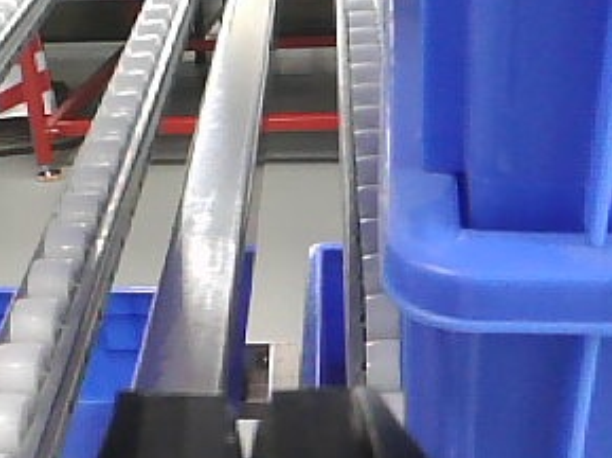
pixel (231,425) distance from lens: 10 centimeters
range to pixel (479,454): 26 centimeters
closest to lens, pixel (128,206) or pixel (47,287): Pixel (47,287)
pixel (250,151) z distance from camera: 61 centimeters
pixel (22,41) distance from lens: 90 centimeters
pixel (45,382) depth (from camera): 47 centimeters
pixel (128,206) distance from pixel (45,382): 19 centimeters
